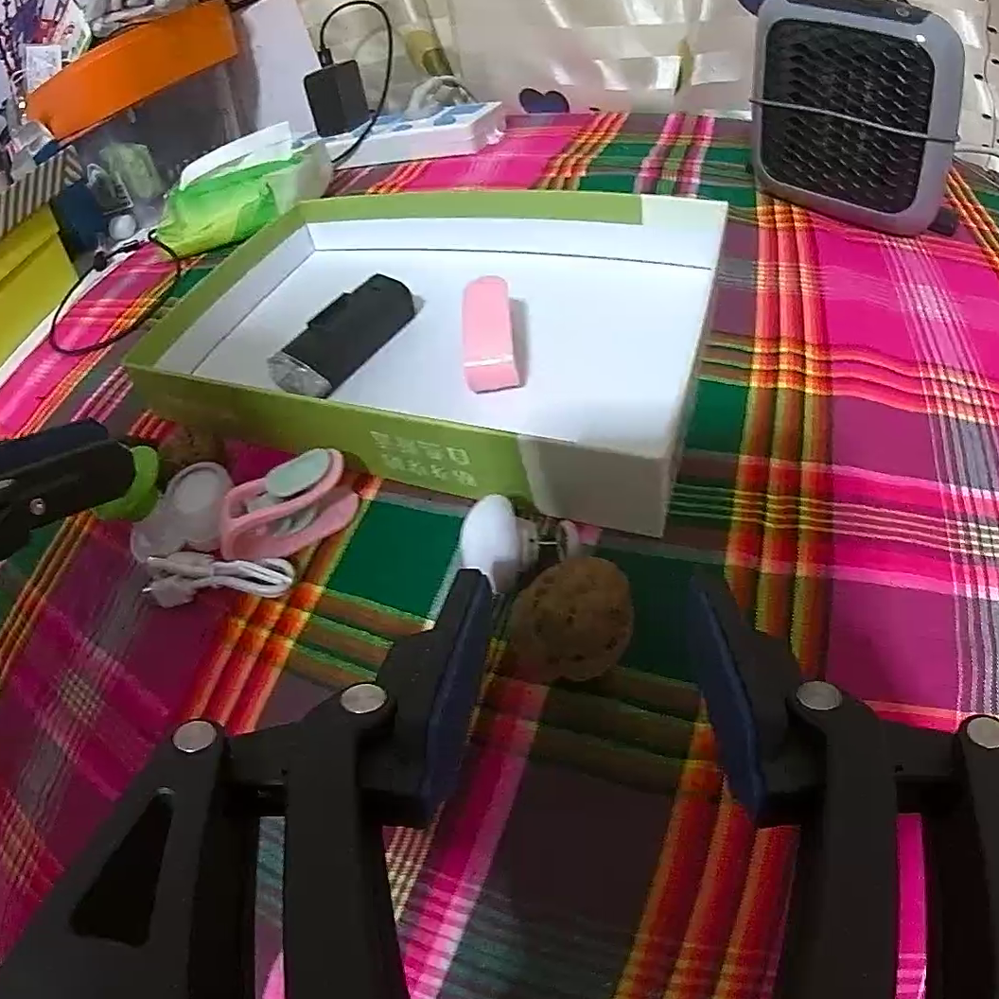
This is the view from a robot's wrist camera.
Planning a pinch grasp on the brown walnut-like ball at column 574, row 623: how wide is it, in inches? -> The brown walnut-like ball at column 574, row 623: about 1 inch.
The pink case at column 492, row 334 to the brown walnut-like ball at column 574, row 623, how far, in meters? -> Somewhere around 0.11 meters.
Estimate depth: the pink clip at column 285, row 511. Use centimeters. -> Its depth is about 16 centimeters.
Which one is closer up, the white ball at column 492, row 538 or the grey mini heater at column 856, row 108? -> The closer one is the white ball.
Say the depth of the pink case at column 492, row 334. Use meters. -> Approximately 0.20 meters.
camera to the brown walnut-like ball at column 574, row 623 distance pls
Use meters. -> Maybe 0.13 meters.
